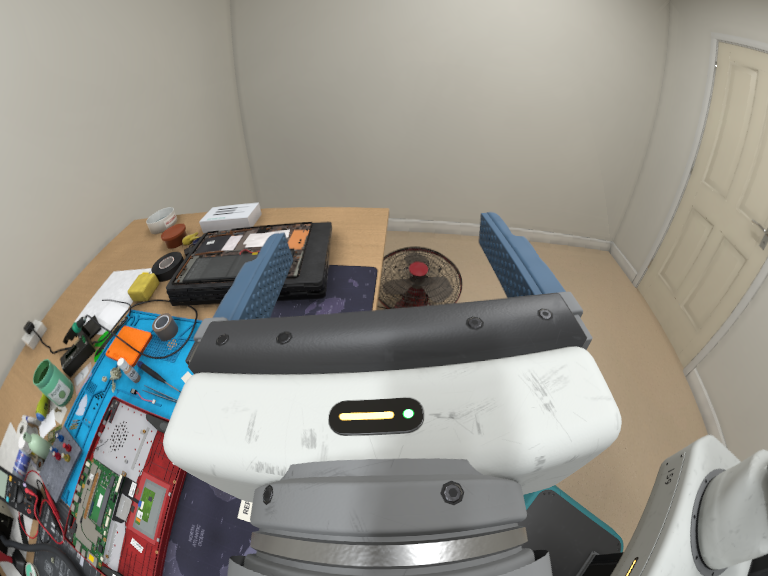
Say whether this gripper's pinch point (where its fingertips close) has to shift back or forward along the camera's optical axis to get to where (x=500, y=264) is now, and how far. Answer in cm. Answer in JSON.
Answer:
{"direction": "back", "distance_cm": 3.3}

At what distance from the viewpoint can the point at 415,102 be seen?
152.0 cm

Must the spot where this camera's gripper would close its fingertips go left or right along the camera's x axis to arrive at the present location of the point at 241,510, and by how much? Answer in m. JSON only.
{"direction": "left", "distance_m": 0.176}

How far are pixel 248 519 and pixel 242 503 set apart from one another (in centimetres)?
2.3

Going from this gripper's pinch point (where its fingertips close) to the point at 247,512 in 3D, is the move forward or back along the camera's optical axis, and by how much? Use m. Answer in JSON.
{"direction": "forward", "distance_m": 0.092}

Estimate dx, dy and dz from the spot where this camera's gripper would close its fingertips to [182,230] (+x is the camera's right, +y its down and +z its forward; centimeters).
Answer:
(-57.7, -13.5, 52.1)

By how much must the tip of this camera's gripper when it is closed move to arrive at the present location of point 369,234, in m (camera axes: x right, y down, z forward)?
(-0.035, -0.102, 0.545)

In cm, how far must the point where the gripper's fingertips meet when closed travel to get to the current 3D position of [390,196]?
191.9

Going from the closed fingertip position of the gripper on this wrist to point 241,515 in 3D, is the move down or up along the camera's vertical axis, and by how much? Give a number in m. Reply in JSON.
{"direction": "down", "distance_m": 0.309}

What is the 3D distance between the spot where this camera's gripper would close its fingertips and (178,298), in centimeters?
54.8

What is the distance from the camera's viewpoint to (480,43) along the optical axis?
3.970 feet

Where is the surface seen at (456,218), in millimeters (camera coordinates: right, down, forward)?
(534, -512, 2050)

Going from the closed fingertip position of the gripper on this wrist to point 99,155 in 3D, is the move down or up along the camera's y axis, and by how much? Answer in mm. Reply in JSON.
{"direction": "up", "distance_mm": 471}

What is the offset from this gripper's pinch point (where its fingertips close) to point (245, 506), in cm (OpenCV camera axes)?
(-17.1, 30.0, 9.7)

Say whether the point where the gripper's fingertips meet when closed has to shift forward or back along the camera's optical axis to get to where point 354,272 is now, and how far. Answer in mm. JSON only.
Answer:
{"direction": "forward", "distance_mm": 432}

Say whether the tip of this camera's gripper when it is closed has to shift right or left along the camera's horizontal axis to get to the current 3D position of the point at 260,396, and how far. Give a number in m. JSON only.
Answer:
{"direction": "left", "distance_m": 0.028}

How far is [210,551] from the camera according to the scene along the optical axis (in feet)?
0.663

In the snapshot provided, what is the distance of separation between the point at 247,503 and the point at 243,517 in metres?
0.020

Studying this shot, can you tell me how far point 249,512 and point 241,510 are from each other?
0.45 inches

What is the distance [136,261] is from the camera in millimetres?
646
